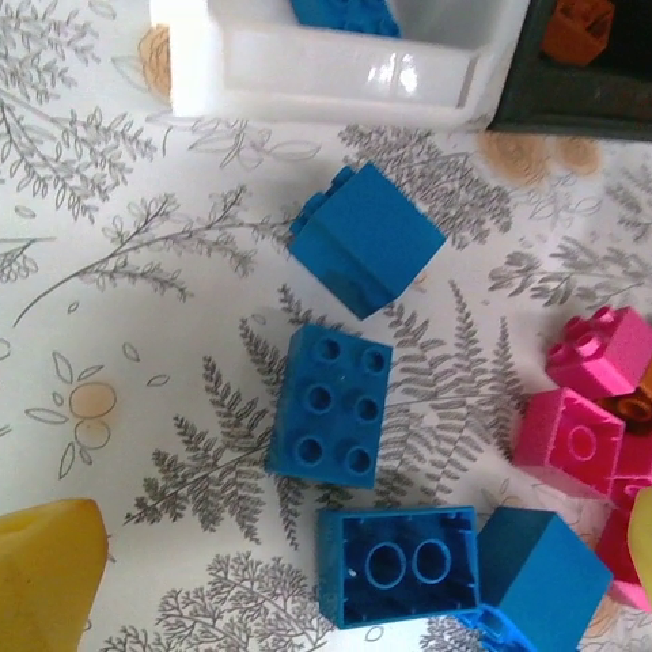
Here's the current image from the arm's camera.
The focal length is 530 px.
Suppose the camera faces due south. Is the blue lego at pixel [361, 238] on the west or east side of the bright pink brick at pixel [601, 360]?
east
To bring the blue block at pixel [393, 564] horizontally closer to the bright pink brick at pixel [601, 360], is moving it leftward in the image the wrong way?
yes
